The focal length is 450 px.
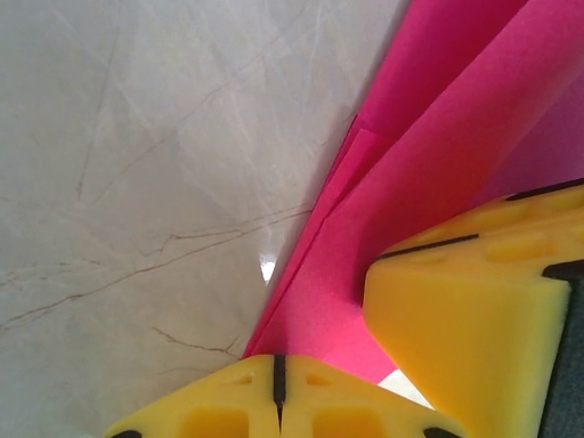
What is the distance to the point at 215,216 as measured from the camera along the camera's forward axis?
0.245 feet

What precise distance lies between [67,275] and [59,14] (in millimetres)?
36

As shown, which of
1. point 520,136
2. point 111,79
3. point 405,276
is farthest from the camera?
point 520,136

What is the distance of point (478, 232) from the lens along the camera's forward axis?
3.57 inches

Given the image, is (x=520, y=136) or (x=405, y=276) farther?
(x=520, y=136)

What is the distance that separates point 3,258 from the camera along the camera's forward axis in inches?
2.39

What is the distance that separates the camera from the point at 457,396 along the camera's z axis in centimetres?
7.4

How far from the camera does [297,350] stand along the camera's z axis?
95 millimetres

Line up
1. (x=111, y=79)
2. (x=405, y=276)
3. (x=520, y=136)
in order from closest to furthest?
(x=111, y=79), (x=405, y=276), (x=520, y=136)

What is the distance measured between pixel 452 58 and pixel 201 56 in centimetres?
4.9

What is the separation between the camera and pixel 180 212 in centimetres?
7.1

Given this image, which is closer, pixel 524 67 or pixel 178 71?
pixel 178 71

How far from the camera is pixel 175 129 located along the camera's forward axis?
0.066m

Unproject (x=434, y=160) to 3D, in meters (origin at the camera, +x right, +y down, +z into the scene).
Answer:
(0.029, -0.012, 0.092)

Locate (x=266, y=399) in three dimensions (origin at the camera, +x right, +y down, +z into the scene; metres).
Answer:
(-0.004, 0.029, 0.071)

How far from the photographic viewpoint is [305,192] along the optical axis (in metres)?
0.082

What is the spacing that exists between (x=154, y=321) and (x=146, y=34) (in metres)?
0.046

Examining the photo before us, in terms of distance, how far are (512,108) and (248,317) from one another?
7.2 centimetres

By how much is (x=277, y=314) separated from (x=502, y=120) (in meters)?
0.064

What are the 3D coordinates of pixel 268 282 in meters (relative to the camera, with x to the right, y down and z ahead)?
(-0.004, 0.012, 0.085)

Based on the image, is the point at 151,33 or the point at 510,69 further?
the point at 510,69

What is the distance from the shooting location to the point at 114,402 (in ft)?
0.257
